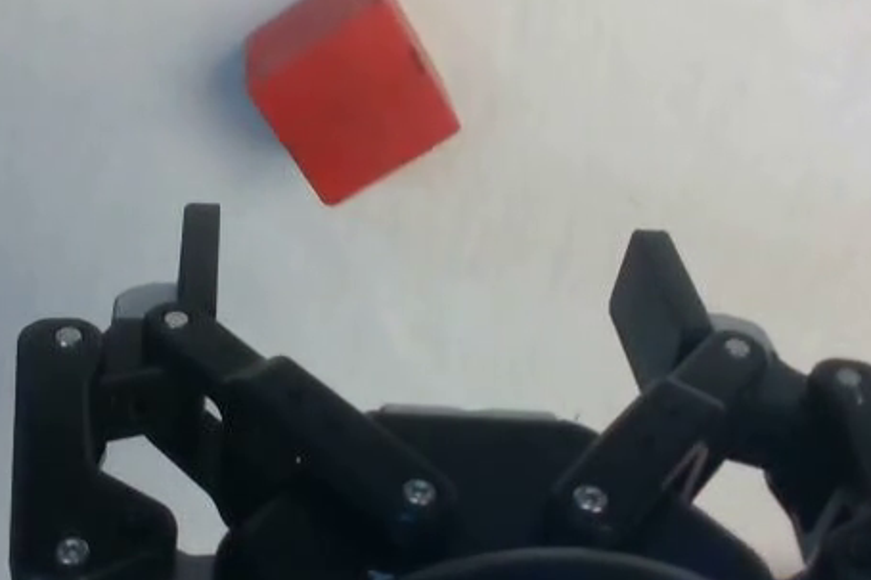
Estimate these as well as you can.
Q1. Is the cube's width bigger than 1.1 inches?
(a) Yes
(b) No
A1. (a)

